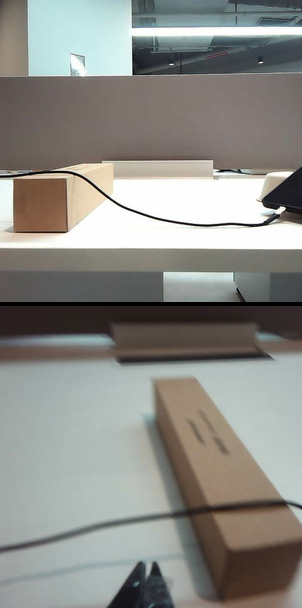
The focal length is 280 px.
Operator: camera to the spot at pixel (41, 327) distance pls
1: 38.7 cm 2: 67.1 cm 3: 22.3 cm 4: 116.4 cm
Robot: 2: 67.1 cm
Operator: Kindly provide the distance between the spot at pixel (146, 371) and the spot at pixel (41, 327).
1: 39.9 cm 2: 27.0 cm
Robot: 2: 27.0 cm
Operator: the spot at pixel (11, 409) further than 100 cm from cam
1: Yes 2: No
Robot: 2: No
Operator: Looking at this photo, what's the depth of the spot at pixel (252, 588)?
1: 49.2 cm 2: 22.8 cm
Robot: 2: 22.8 cm
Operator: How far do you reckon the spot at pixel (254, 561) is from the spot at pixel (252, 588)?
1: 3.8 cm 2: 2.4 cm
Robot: 1: 3.8 cm
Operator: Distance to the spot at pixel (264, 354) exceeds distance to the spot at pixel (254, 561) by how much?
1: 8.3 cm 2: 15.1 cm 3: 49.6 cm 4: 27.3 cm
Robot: 3: 49.6 cm
